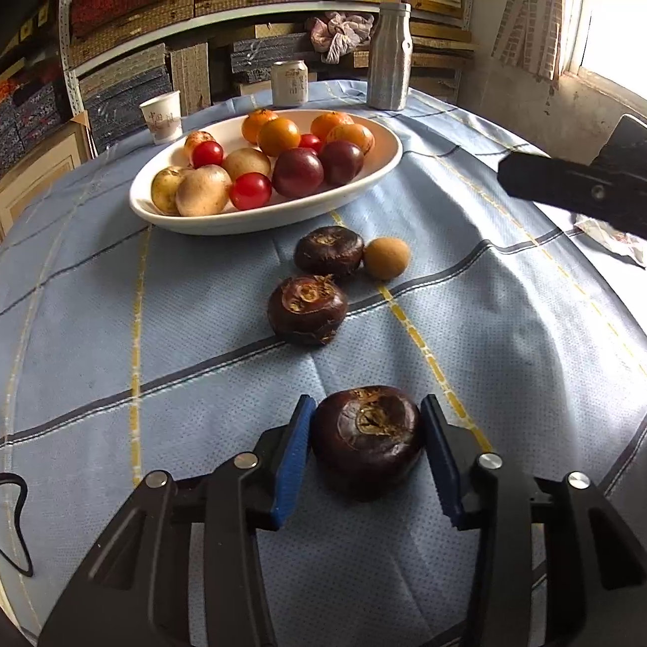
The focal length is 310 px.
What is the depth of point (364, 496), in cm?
10.2
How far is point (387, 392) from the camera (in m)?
0.117
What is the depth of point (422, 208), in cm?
23.7
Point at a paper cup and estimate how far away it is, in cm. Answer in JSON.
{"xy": [162, 111], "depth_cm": 30.9}
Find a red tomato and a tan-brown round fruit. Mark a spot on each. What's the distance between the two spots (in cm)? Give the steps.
Red tomato: at (251, 191), depth ~ 18.9 cm
Tan-brown round fruit: at (386, 257), depth ~ 17.2 cm
Offset across the image ~ 10.8 cm
Depth offset = 18.9 - 17.2 = 1.7 cm
Total distance = sqrt(offset across the image**2 + depth offset**2) = sqrt(10.8**2 + 1.7**2) = 10.9 cm
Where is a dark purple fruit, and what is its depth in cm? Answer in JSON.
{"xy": [367, 434], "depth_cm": 10.4}
